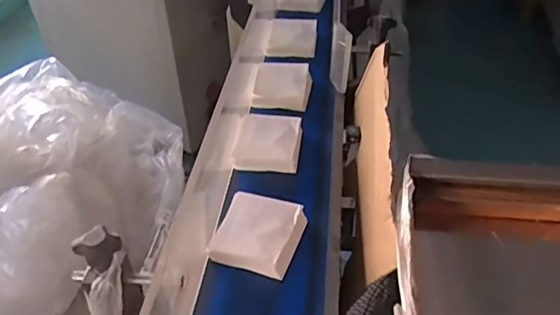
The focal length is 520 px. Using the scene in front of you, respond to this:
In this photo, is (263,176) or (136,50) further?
(136,50)

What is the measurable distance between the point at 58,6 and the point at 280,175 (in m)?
1.606

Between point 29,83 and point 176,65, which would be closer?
point 29,83

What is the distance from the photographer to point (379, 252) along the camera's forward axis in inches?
24.20

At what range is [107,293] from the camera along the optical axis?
0.528m

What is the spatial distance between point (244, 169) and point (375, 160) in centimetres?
18.7

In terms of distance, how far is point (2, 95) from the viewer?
3.718 feet

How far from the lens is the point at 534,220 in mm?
615

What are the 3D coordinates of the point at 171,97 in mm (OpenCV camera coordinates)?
(-397, -220, 1916)

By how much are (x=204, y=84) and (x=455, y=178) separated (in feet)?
4.566

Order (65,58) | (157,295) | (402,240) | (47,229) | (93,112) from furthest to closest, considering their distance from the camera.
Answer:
(65,58)
(93,112)
(47,229)
(402,240)
(157,295)

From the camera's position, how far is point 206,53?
6.021 feet

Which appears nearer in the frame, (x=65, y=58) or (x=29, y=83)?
(x=29, y=83)

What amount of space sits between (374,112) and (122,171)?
51.9 centimetres

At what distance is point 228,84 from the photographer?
0.853 metres

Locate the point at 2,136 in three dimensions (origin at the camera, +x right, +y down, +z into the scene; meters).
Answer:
(-0.482, -0.037, 0.911)

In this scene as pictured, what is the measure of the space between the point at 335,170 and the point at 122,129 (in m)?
0.475

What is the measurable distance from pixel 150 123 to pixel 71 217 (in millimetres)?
310

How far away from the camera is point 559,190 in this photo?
602 millimetres

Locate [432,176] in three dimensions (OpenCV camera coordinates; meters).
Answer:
(0.179, 0.023, 0.615)

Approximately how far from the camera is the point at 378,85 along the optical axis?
0.783m

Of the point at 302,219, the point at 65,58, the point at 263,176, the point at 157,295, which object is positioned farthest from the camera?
the point at 65,58

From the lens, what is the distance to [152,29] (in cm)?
178.0
